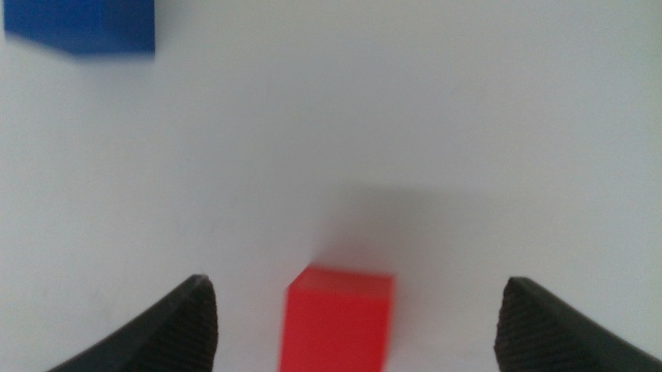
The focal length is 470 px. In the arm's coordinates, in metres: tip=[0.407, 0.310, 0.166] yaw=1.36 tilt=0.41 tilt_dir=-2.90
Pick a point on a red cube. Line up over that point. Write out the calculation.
Red cube: pixel (338, 300)
Spot straight below the gripper: (391, 248)
Error right in the image: about -0.019 m
Error up in the image: about -0.016 m
Image right, in the arm's axes = (cos(yaw), sin(yaw)) = (cos(1.36), sin(1.36)) = (0.209, 0.978)
Image up, in the arm's axes = (-sin(yaw), cos(yaw)) = (-0.978, 0.209)
Move = error right * image right + error up * image up = -0.019 * (0.209, 0.978) + (-0.016) * (-0.978, 0.209) = (0.012, -0.022) m
Target = tip + move = (0.407, 0.310) + (0.012, -0.022) = (0.419, 0.288) m
Distance to move = sqrt(0.012^2 + (-0.022)^2) = 0.025 m
Lined up already (within 0.02 m)? 0.025 >= 0.02, so no
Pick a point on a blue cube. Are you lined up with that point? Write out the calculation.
Blue cube: pixel (86, 27)
Spot straight below the gripper: (391, 248)
Error right in the image: about -0.137 m
Error up in the image: about 0.106 m
Image right, in the arm's axes = (cos(yaw), sin(yaw)) = (cos(1.36), sin(1.36)) = (0.209, 0.978)
Image up, in the arm's axes = (-sin(yaw), cos(yaw)) = (-0.978, 0.209)
Move = error right * image right + error up * image up = -0.137 * (0.209, 0.978) + 0.106 * (-0.978, 0.209) = (-0.132, -0.112) m
Target = tip + move = (0.407, 0.310) + (-0.132, -0.112) = (0.275, 0.198) m
Distance to move = sqrt((-0.132)^2 + (-0.112)^2) = 0.173 m
Lined up (within 0.02 m)? 0.173 >= 0.02, so no
